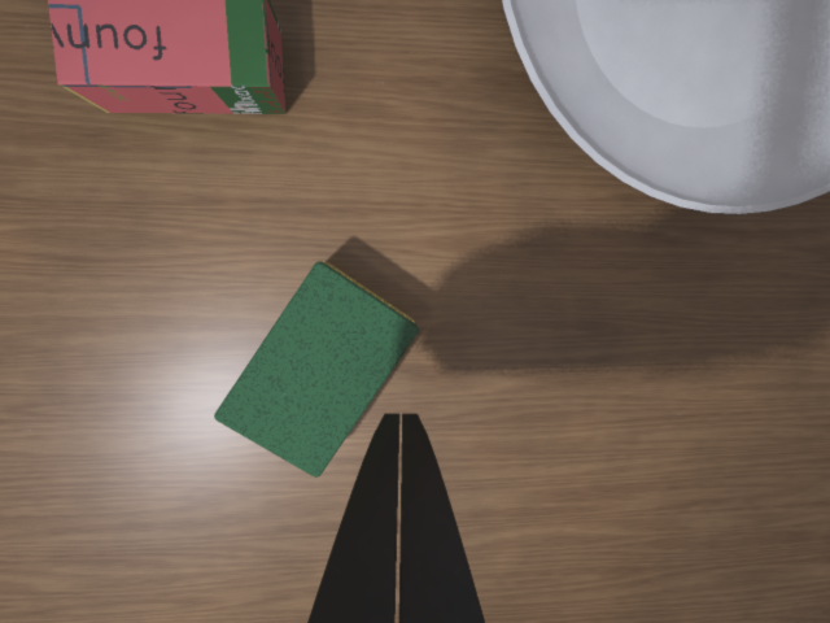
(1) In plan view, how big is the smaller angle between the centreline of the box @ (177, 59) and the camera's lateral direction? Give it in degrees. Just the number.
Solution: 2
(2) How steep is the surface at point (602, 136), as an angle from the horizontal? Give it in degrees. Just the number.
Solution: 28
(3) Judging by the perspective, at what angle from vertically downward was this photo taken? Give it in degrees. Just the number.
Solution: 8
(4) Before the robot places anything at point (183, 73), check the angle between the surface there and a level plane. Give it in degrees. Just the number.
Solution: 0
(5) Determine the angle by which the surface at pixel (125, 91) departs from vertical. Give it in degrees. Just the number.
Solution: 0
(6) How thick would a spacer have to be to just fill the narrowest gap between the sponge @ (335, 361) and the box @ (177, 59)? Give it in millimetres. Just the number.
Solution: 74
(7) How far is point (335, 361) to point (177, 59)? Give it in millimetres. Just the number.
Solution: 141
